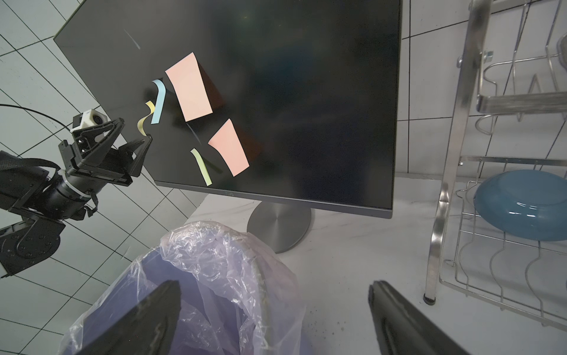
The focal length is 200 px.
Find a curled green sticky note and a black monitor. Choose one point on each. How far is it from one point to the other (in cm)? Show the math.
Curled green sticky note: at (195, 153), depth ≈ 40.7 cm
Black monitor: at (298, 63), depth ≈ 21.8 cm
Difference across the image ≈ 20.1 cm
Depth difference = 40.7 - 21.8 = 18.9 cm
Straight-line distance = √(difference across the image² + depth difference²) = √(20.1² + 18.9²) = 27.6 cm
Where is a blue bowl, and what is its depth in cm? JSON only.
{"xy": [505, 206], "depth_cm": 30.3}
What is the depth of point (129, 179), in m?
0.37
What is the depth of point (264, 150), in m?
0.32
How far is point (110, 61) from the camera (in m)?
0.36
